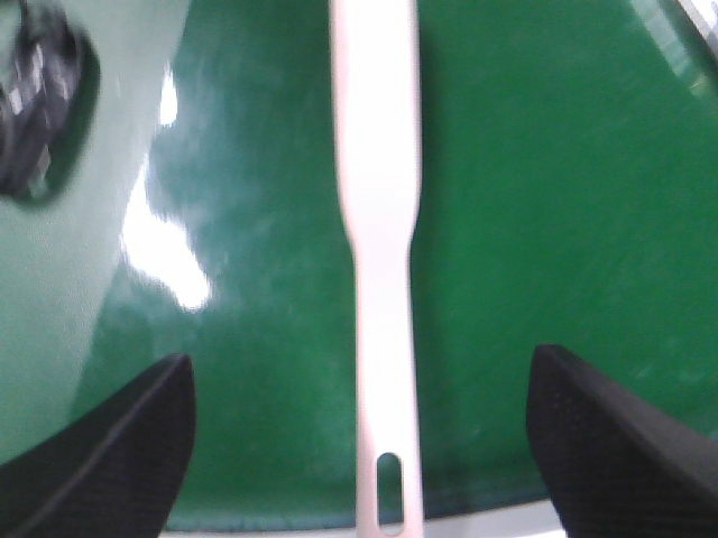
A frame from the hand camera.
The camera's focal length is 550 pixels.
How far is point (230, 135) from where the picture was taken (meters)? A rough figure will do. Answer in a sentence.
The camera sees point (230, 135) at a depth of 0.31 meters.
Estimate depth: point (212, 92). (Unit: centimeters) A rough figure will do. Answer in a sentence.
In camera coordinates, point (212, 92) has a depth of 31 centimeters.
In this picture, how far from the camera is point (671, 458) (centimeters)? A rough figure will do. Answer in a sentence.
Point (671, 458) lies at roughly 7 centimeters from the camera.
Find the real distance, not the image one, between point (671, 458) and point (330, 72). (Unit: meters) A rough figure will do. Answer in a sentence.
The real-world distance between point (671, 458) and point (330, 72) is approximately 0.28 meters.
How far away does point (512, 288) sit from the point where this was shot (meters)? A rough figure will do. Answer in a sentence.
The camera sees point (512, 288) at a depth of 0.31 meters.
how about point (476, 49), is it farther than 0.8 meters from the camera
No
